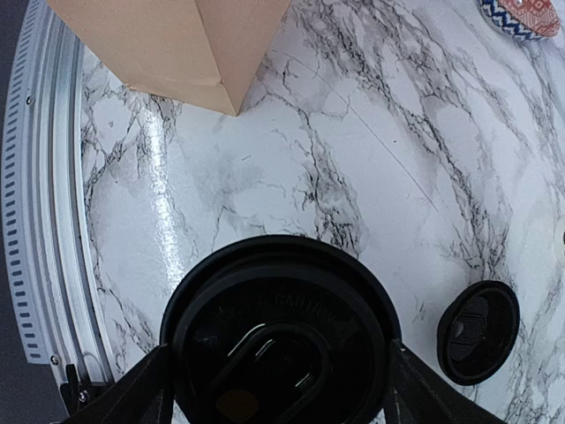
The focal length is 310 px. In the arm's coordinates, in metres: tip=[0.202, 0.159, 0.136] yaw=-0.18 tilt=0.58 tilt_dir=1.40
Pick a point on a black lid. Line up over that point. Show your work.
Black lid: pixel (279, 327)
Spot straight below the gripper: (278, 364)
Gap right in the picture ≈ 0.000 m
Gap up in the picture ≈ 0.015 m
Picture right, in the arm's axes = (cos(yaw), sin(yaw)) = (cos(-0.18), sin(-0.18)) = (0.984, -0.179)
Picture up, in the arm's axes = (-sin(yaw), cos(yaw)) = (0.179, 0.984)
Move = gap right * picture right + gap up * picture up = 0.000 * (0.984, -0.179) + 0.015 * (0.179, 0.984) = (0.003, 0.015) m
Target = tip + move = (0.202, 0.159) + (0.003, 0.015) = (0.205, 0.174) m
Distance to move = sqrt(0.003^2 + 0.015^2) = 0.015 m
Lined up already (within 0.02 m)? 0.015 < 0.02, so yes
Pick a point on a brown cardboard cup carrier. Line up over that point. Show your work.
Brown cardboard cup carrier: pixel (195, 52)
Spot straight below the gripper: (278, 364)
Gap right in the picture ≈ -0.044 m
Gap up in the picture ≈ 0.146 m
Picture right, in the arm's axes = (cos(yaw), sin(yaw)) = (cos(-0.18), sin(-0.18)) = (0.984, -0.179)
Picture up, in the arm's axes = (-sin(yaw), cos(yaw)) = (0.179, 0.984)
Move = gap right * picture right + gap up * picture up = -0.044 * (0.984, -0.179) + 0.146 * (0.179, 0.984) = (-0.017, 0.152) m
Target = tip + move = (0.202, 0.159) + (-0.017, 0.152) = (0.185, 0.311) m
Distance to move = sqrt((-0.017)^2 + 0.152^2) = 0.153 m
Lined up already (within 0.02 m)? 0.153 >= 0.02, so no
